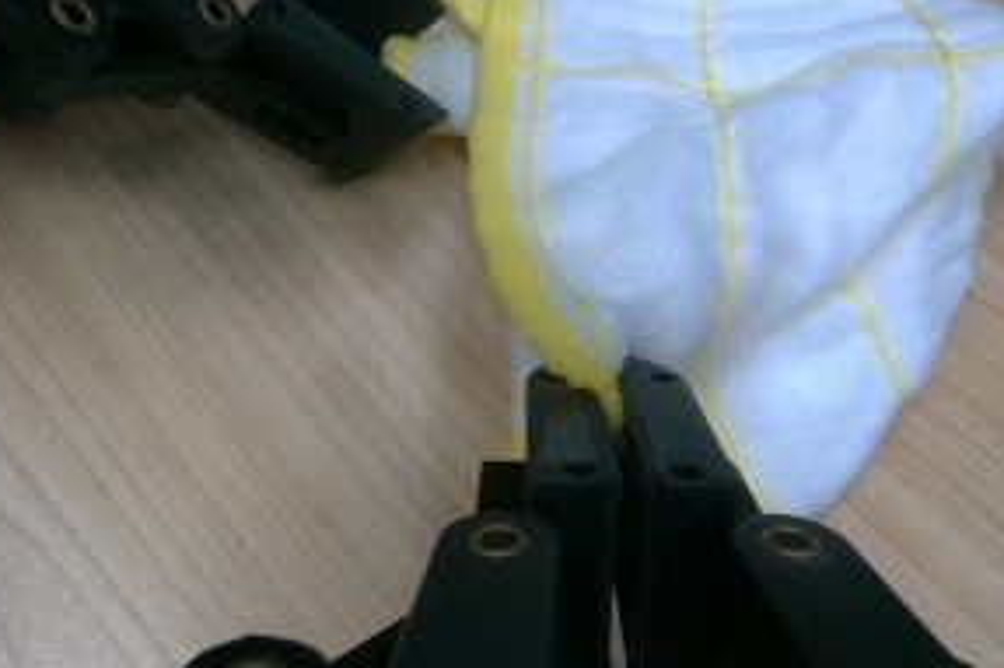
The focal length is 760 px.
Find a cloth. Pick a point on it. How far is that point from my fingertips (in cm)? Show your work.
Where the fingertips would meet: at (583, 432), depth ≈ 11.2 cm
Cloth: at (739, 127), depth ≈ 12.1 cm
Forward = object depth - fingertip depth = 12.1 - 11.2 = 0.9 cm
Right of the fingertips ≈ 2.6 cm
Down from the fingertips ≈ -4.8 cm
Total distance = √(forward² + right² + down²) = √(0.9² + 2.6² + (-4.8)²) = 5.5 cm
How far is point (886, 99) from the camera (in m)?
0.130
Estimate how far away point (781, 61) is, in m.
0.145
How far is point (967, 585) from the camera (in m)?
0.136
